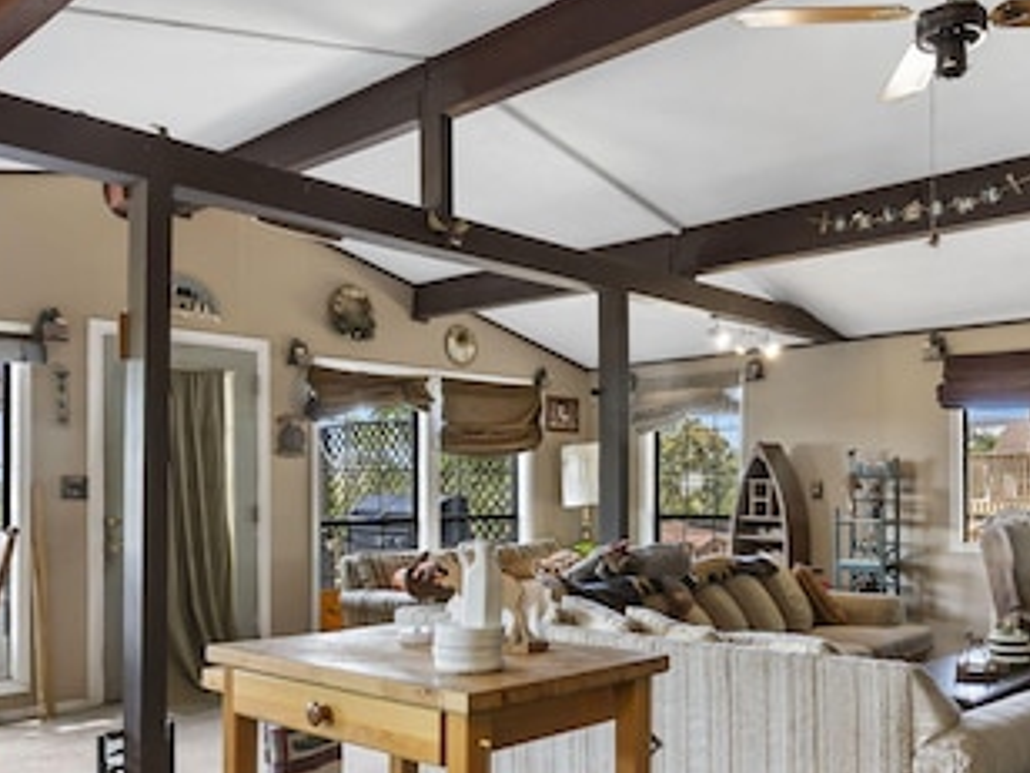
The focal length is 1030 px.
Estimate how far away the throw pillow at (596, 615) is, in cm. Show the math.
Opposite edges: (554, 608), (630, 621)
Real span ≈ 25.7 cm
Span in the image = √((630 - 554)² + (621 - 608)²) = 77 px
Distance = focal length · real span / span in the image = 1030 · 25.7 / 77 = 343.8 cm
